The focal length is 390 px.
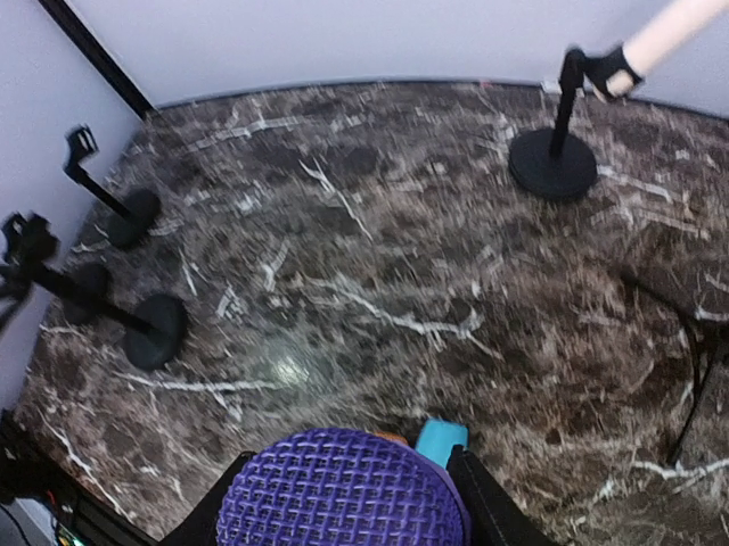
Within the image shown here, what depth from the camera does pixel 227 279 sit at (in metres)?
0.477

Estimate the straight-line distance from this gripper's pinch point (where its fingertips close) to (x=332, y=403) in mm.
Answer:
296

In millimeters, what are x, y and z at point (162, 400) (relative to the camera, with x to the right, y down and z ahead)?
(-238, 158, 430)

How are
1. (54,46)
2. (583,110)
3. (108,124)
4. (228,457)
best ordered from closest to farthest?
1. (228,457)
2. (583,110)
3. (54,46)
4. (108,124)

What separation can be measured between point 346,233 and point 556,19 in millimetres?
407

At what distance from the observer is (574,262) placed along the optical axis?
36.9 centimetres

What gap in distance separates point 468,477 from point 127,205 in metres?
0.678

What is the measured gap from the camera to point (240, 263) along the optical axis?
482 millimetres

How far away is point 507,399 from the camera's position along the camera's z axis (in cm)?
33.5

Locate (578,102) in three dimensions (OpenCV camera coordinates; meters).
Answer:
(0.317, -0.242, 0.453)

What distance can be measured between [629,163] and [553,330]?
0.253 meters

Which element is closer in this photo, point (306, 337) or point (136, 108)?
point (306, 337)

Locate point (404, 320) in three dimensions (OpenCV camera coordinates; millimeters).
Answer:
(52, 47, 396)

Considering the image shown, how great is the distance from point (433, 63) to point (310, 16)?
0.201m

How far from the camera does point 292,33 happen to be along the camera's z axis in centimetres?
53.6

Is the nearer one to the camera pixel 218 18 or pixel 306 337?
pixel 306 337

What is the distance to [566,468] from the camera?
29.1 cm

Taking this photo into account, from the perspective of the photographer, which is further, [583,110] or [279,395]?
[583,110]

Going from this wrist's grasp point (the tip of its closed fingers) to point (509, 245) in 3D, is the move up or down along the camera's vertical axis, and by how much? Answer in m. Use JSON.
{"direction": "up", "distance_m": 0.083}

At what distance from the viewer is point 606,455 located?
0.284 meters

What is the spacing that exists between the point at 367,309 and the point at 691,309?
1.188ft

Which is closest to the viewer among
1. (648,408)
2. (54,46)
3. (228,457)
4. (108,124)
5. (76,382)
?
(648,408)

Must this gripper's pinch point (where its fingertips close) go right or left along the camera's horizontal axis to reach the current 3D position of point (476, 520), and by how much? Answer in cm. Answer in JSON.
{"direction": "right", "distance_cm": 2.4}

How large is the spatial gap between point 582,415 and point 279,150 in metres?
0.514

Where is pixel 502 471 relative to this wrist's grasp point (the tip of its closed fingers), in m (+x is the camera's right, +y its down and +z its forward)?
(0.136, 0.128, 0.214)

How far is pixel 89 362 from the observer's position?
489mm

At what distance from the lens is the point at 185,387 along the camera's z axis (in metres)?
0.430
